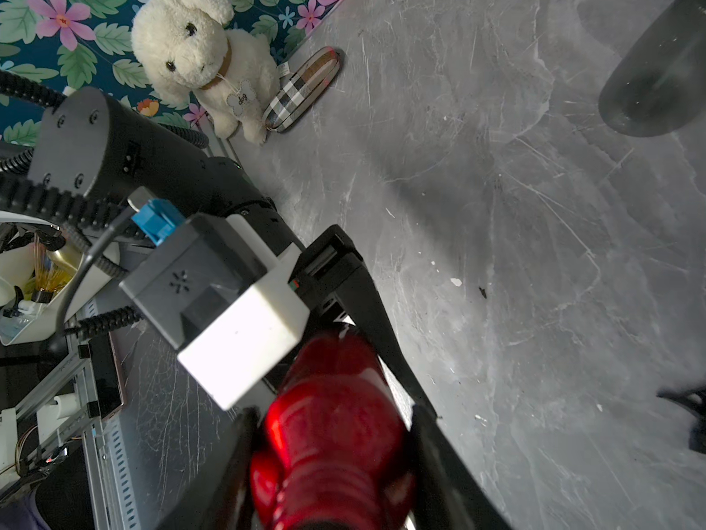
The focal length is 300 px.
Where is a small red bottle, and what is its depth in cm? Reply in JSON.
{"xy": [331, 476], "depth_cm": 6.4}
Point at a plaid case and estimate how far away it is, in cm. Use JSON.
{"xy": [307, 82], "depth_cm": 50.1}
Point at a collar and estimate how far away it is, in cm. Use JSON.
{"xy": [226, 62], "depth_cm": 46.4}
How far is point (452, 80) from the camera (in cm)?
42.8
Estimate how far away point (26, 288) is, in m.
0.658
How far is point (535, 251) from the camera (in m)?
0.353
